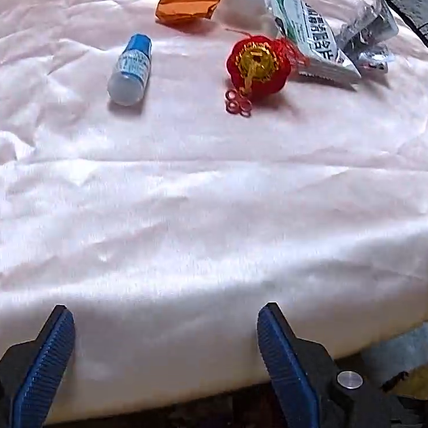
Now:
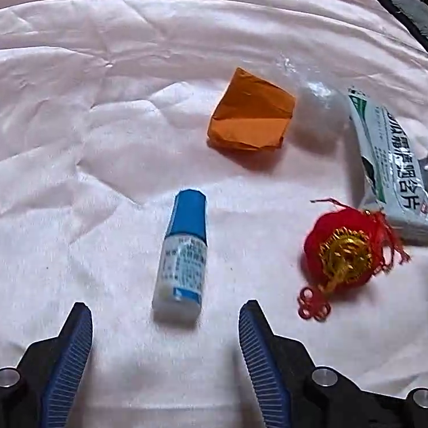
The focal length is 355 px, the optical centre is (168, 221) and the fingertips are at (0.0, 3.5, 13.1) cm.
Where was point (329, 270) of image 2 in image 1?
[243, 72]
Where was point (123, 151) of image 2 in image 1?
[92, 26]
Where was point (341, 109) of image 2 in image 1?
out of view
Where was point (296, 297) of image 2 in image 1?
[223, 98]
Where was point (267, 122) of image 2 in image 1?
[200, 3]
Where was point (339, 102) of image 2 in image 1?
out of view
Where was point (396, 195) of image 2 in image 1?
[310, 48]
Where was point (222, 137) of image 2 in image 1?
[165, 13]
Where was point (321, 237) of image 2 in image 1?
[236, 51]
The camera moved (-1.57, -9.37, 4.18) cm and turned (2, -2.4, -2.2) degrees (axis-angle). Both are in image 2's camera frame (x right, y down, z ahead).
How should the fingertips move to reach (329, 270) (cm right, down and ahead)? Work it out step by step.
In image 1: (243, 72)
Lens distortion: too large to triangulate
Depth by eye ≈ 13.8 cm
Right of the camera ≈ 6.8 cm
Down from the camera ≈ 2.1 cm
From the fingertips = (right, down, depth) - fingertips = (6.8, 2.1, 13.8) - (0.0, 3.5, 13.1) = (6.8, -1.4, 0.7) cm
Between the fingers? no
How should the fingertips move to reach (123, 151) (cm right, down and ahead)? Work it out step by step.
In image 1: (92, 26)
Lens distortion: too large to triangulate
Depth by eye ≈ 18.3 cm
Right of the camera = (x - centre x) · depth / focal length = (123 - 168) · 18.3 / 355 = -2.3 cm
Down from the camera = (y - centre y) · depth / focal length = (151 - 221) · 18.3 / 355 = -3.6 cm
From the fingertips = (right, down, depth) - fingertips = (-2.3, -3.6, 18.3) - (0.0, 3.5, 13.1) = (-2.3, -7.1, 5.2) cm
Between the fingers? no
